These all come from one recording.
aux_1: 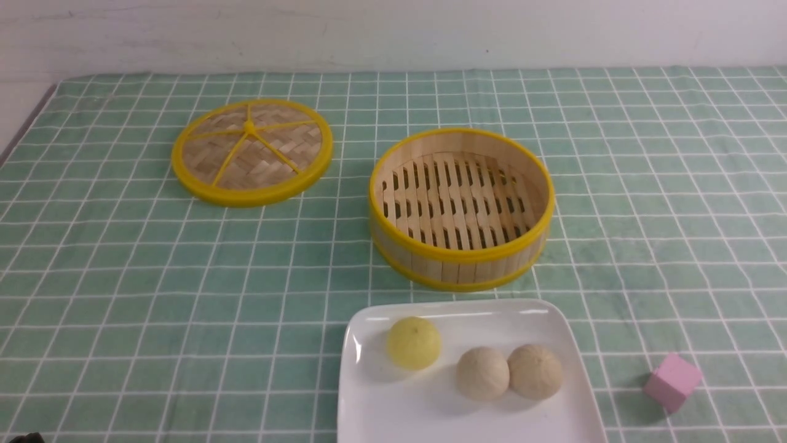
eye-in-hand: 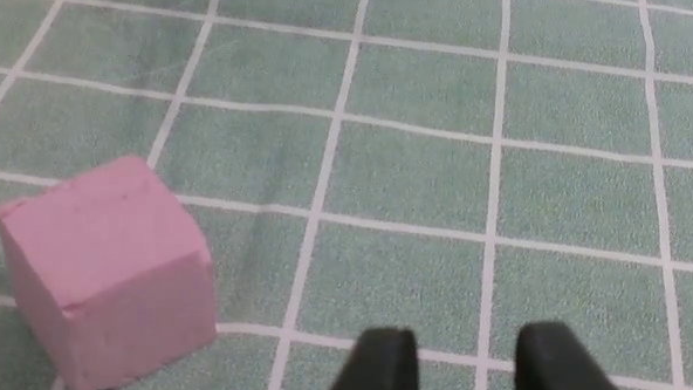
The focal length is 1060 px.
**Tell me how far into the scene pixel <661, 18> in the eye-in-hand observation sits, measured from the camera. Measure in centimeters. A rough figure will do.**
36

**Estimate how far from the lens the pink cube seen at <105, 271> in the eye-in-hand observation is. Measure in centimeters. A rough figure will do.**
23

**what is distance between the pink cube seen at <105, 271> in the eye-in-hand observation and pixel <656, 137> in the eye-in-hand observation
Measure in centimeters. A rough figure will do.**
18

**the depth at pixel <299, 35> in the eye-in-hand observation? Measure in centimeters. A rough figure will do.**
35

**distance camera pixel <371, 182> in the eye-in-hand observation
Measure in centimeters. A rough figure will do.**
30

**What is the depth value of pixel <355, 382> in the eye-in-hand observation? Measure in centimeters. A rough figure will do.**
10

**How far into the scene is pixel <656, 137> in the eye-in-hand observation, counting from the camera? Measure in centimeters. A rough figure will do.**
32

